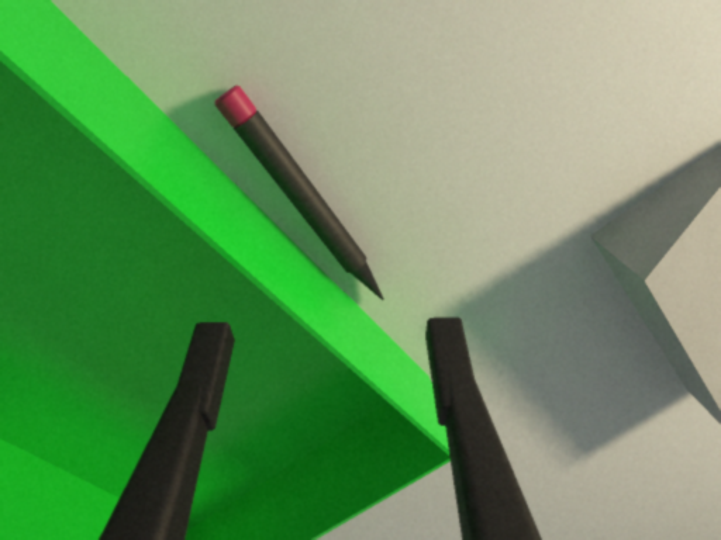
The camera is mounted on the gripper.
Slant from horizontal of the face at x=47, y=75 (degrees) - 90°
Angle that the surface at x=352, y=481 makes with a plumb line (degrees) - 0°
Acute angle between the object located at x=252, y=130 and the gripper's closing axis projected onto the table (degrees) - 59°
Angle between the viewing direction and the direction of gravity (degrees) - 31°
